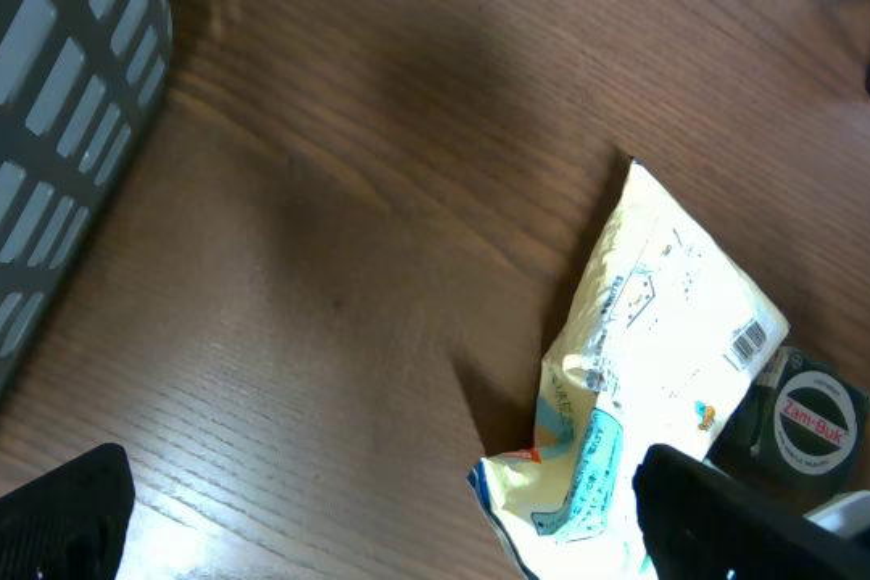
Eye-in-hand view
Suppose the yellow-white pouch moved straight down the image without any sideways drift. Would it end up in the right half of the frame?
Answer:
yes
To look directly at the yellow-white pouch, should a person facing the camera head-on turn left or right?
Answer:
left
